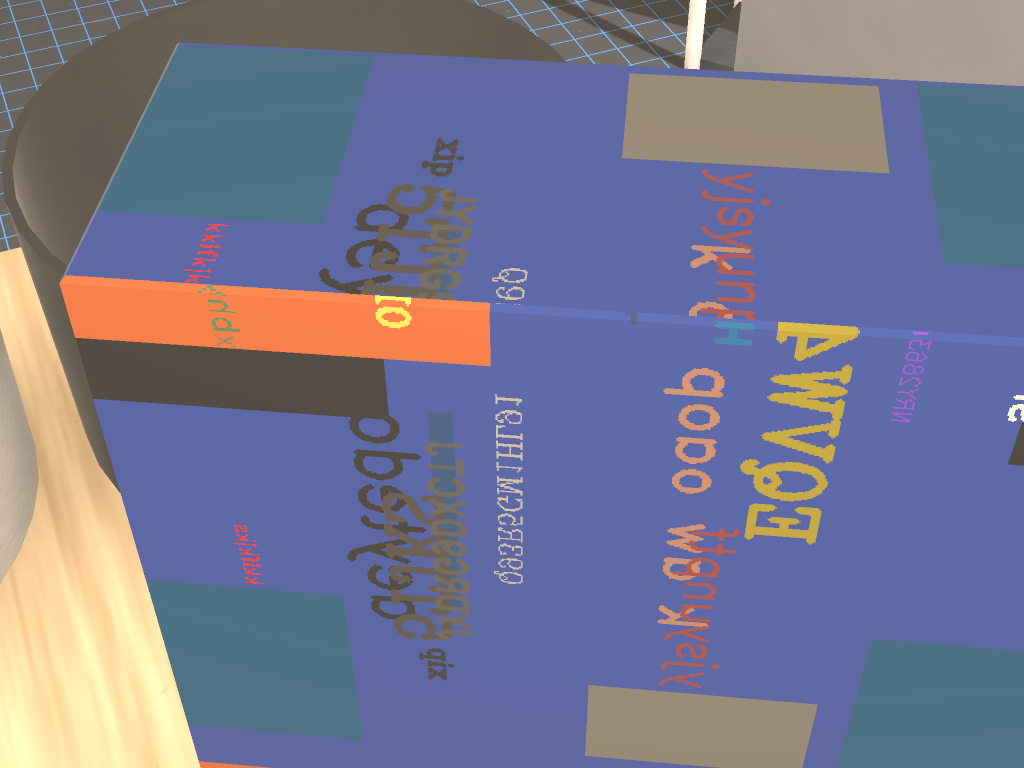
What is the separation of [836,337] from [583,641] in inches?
3.01

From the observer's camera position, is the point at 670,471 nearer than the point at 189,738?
Yes

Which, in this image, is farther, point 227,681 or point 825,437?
point 227,681

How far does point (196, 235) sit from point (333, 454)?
0.04m

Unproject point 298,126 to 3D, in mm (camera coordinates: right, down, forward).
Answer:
(-32, -38, 221)

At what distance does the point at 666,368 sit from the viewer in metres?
0.20

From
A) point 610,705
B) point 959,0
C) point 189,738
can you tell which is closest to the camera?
point 610,705

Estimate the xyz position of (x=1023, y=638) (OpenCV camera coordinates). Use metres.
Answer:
(0.079, 0.039, 0.229)

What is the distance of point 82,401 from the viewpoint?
1.434 ft

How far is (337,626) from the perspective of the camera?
24.5cm

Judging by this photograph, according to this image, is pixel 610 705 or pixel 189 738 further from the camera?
pixel 189 738

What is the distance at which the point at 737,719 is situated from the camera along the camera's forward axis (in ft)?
0.83

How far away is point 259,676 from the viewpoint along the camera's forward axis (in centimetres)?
25.8

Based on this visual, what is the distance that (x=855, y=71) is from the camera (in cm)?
54.8

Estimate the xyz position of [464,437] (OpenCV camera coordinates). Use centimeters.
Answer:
(-0.7, 0.8, 21.0)

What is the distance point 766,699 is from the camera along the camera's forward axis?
247 millimetres

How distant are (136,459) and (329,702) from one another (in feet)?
0.21

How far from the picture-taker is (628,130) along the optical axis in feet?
0.72

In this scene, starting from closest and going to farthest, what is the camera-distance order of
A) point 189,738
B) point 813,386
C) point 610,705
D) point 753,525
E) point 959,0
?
point 813,386, point 753,525, point 610,705, point 189,738, point 959,0

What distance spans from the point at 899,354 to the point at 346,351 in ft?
0.24

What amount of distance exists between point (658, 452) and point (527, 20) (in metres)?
1.75

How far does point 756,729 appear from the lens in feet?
0.83

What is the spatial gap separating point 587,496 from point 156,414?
6.3 centimetres
